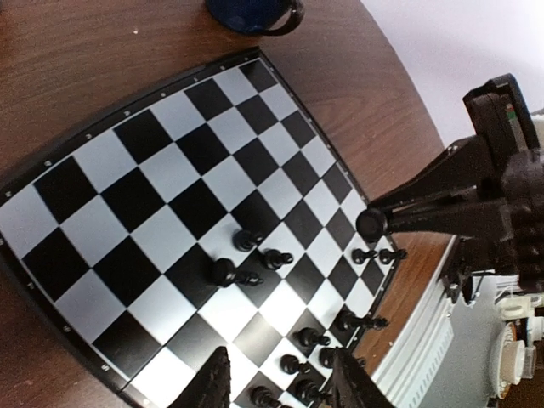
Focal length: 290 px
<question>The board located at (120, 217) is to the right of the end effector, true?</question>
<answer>no</answer>
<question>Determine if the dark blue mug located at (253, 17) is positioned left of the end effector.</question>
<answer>yes</answer>
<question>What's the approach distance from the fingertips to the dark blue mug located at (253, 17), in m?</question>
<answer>0.232 meters</answer>
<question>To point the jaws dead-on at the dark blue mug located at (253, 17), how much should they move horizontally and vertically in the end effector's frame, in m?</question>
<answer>left by 0.029 meters, then up by 0.164 meters</answer>
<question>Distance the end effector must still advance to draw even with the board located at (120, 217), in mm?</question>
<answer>77 millimeters</answer>
